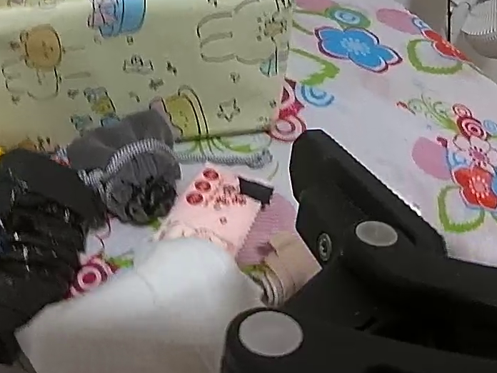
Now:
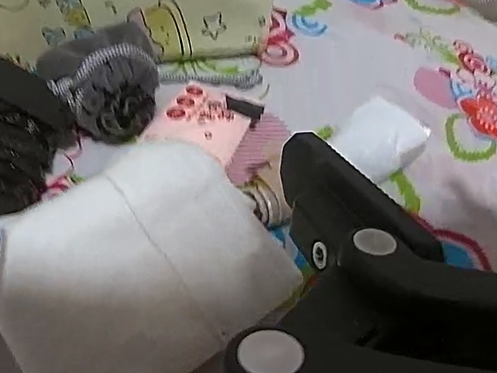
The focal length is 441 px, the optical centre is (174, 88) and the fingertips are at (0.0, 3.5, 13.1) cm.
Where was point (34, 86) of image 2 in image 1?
[68, 179]
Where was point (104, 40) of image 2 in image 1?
[129, 130]
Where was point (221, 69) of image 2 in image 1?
[234, 147]
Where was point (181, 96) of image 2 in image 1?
[198, 180]
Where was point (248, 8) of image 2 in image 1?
[260, 95]
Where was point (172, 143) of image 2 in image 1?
[191, 235]
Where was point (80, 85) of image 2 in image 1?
[110, 178]
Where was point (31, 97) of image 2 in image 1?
[66, 191]
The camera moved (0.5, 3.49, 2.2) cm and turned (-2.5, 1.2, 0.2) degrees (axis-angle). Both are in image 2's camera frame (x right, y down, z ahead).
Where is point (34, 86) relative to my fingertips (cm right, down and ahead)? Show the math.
In image 1: (68, 179)
Lens distortion: small
With the camera's turn undone = (68, 179) rotated by (2.5, -1.2, -0.2) degrees = (59, 160)
Parallax in y = 160 - 86 = 74 px
Pixels from centre = 160 - 88 = 72 px
Depth = (focal length × move down - pixels from centre × move ahead) / parallax = (441 × 3.49 - 72 × 2.2) / 74 = (1539.09 - 158.4) / 74 = 1380.69 / 74 = 18.7 cm
Right of the camera ≈ -6.1 cm
Down from the camera ≈ -0.1 cm
From the fingertips = (right, down, depth) - fingertips = (-6.1, -0.1, 18.7) - (0.0, 3.5, 13.1) = (-6.1, -3.6, 5.6) cm
Would the fingertips close on that exact spot? no
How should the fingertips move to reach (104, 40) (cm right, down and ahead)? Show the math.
In image 1: (129, 130)
Lens distortion: small
With the camera's turn undone = (129, 130) rotated by (2.5, -1.2, -0.2) degrees = (120, 111)
Parallax in y = 111 - 40 = 71 px
Pixels from centre = 111 - 88 = 23 px
Depth = (focal length × move down - pixels from centre × move ahead) / parallax = (441 × 3.49 - 23 × 2.2) / 71 = (1539.09 - 50.6) / 71 = 1488.49 / 71 = 21.0 cm
Right of the camera = (x - centre x) × depth / focal length = (104 - 174) × 21.0 / 441 = -3.3 cm
Down from the camera = (y - centre y) × depth / focal length = (40 - 88) × 21.0 / 441 = -2.3 cm
From the fingertips = (right, down, depth) - fingertips = (-3.3, -2.3, 21.0) - (0.0, 3.5, 13.1) = (-3.3, -5.8, 7.9) cm
Would the fingertips close on that exact spot? no
